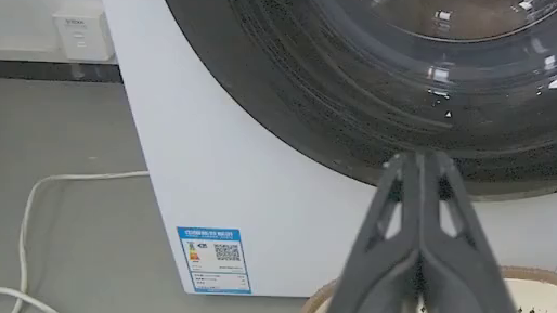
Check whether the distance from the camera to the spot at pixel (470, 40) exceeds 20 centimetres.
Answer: Yep
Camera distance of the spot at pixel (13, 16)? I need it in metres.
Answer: 1.228 metres
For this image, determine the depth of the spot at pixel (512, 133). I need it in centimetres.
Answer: 43.6 centimetres
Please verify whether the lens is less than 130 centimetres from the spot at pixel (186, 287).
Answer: Yep
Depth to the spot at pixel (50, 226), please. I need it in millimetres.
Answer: 901 millimetres
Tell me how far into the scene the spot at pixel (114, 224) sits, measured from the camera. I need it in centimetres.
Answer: 88.7 centimetres
